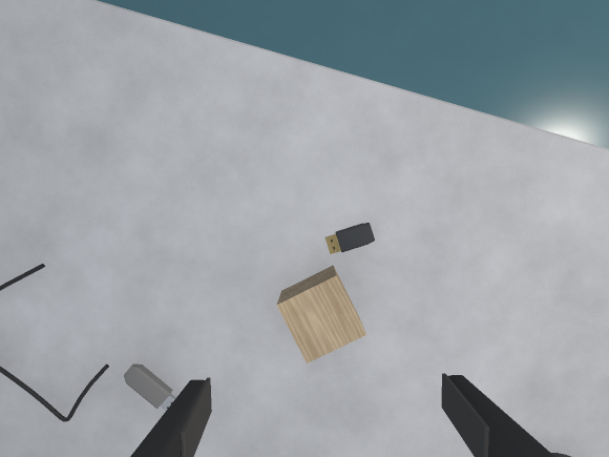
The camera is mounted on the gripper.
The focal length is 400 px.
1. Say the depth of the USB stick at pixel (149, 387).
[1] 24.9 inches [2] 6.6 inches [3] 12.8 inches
3
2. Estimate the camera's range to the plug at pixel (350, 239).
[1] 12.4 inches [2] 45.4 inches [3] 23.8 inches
1
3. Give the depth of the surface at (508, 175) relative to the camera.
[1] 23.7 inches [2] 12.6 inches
2
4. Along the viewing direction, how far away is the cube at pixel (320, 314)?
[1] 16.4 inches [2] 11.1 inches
2
